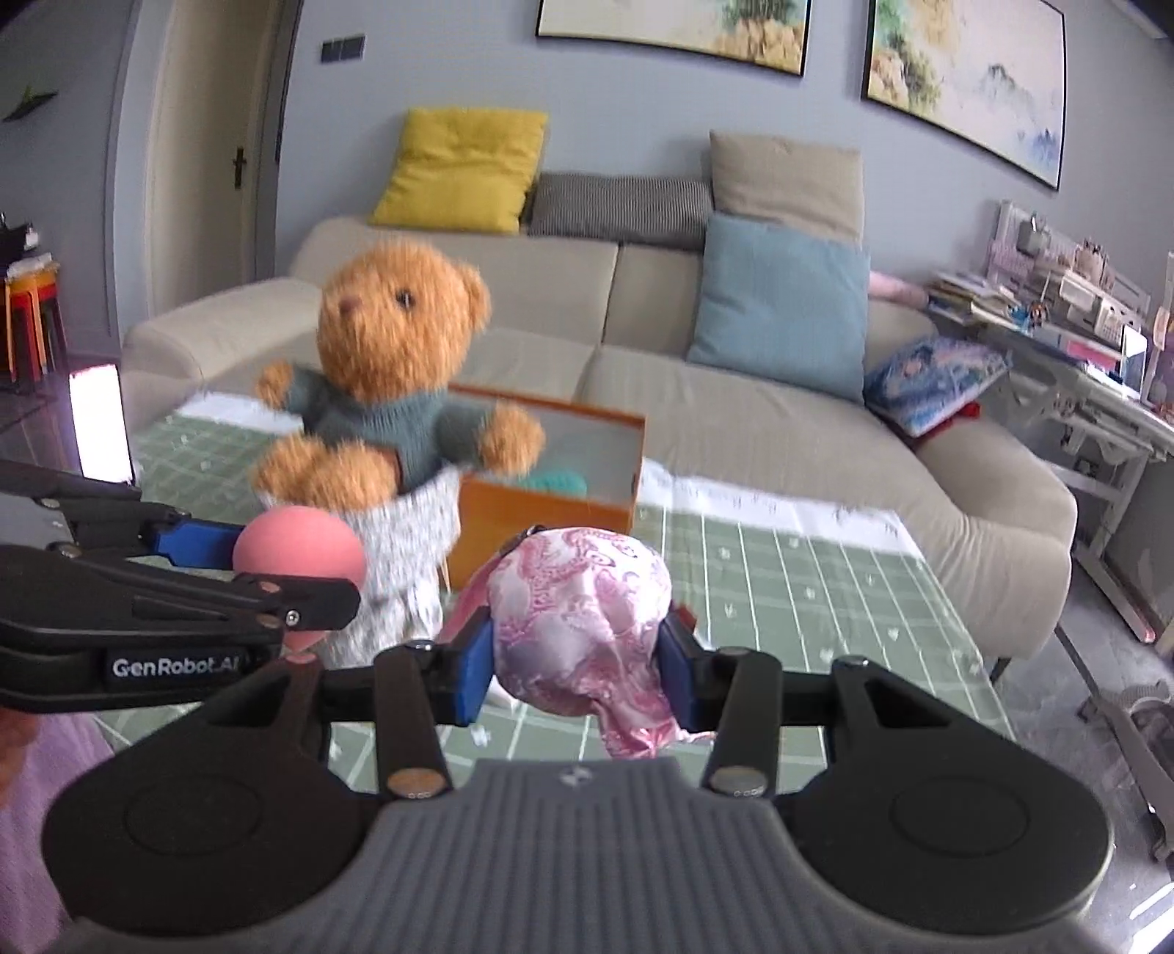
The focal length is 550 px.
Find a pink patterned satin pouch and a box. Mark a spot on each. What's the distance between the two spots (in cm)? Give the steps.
Pink patterned satin pouch: at (577, 601), depth ≈ 13.3 cm
Box: at (593, 442), depth ≈ 61.2 cm
Difference across the image ≈ 8.5 cm
Depth difference = 61.2 − 13.3 = 47.9 cm
Straight-line distance = √(difference across the image² + depth difference²) = √(8.5² + 47.9²) = 48.6 cm
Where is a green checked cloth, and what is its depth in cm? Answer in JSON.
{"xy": [808, 597], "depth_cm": 53.5}
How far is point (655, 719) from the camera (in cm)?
12.7
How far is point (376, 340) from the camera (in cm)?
29.8
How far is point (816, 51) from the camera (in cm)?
108.1
